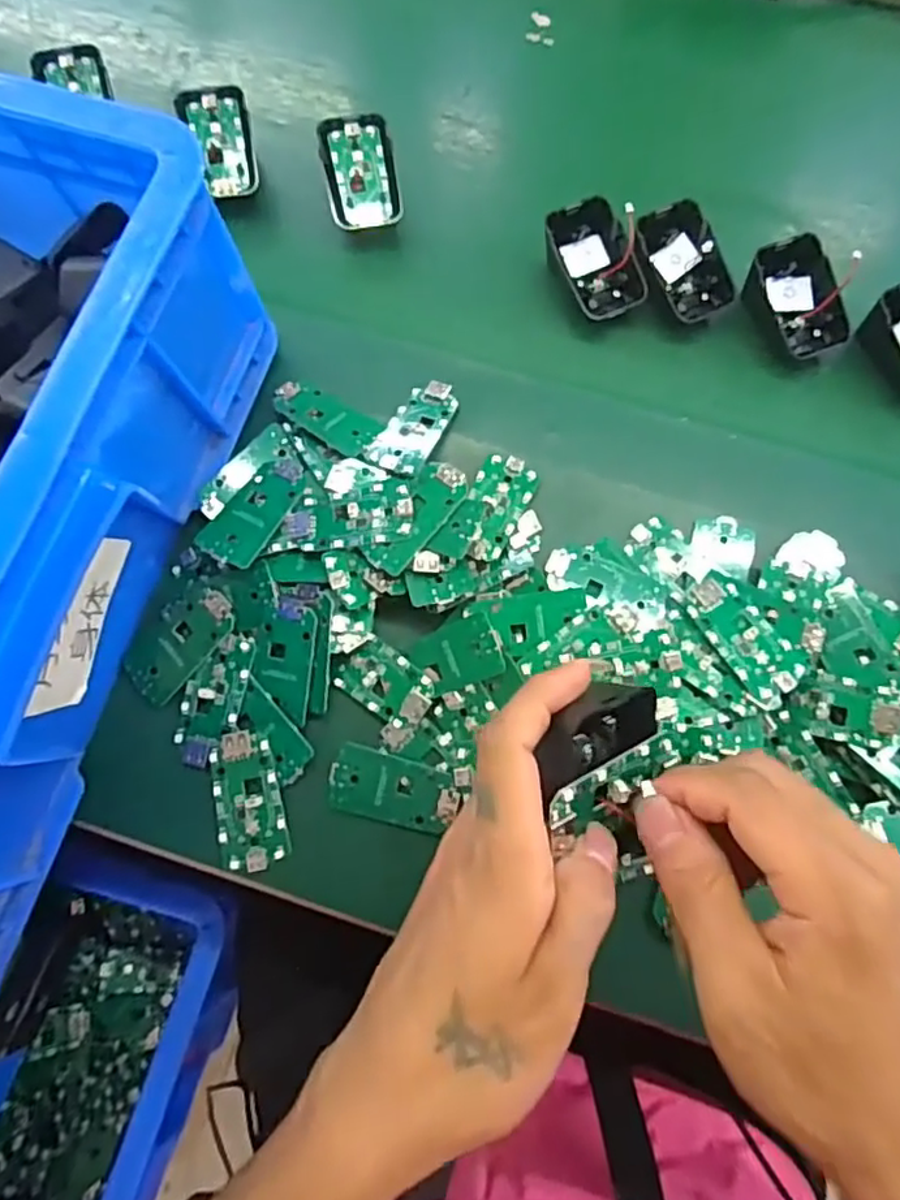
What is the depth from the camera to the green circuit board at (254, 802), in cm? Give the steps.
Edges: (234, 729), (260, 873)
Physical size across the view ≈ 7.1 cm
Size in pixels = sqrt((260 - 234)^2 + (873 - 729)^2) = 146 px
Focal length ≈ 720 px
Distance = focal length * physical size / size in pixels = 720 * 7.1 / 146 = 35.0 cm
